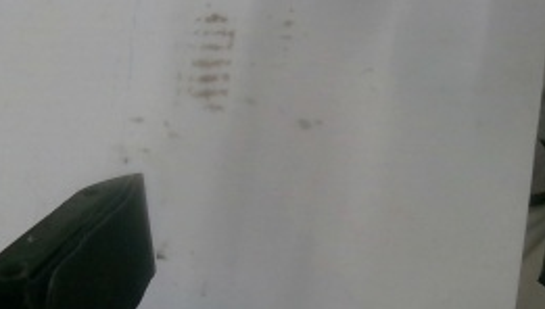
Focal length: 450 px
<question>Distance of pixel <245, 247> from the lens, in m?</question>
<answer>approximately 0.330m</answer>
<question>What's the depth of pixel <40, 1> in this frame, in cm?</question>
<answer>approximately 37.0cm</answer>
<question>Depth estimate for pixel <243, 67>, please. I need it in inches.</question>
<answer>approximately 13.4in</answer>
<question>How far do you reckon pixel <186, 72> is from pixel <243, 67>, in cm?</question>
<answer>approximately 4.3cm</answer>
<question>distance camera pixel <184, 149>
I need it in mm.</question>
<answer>approximately 343mm</answer>
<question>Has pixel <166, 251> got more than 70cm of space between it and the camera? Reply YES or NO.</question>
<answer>NO</answer>
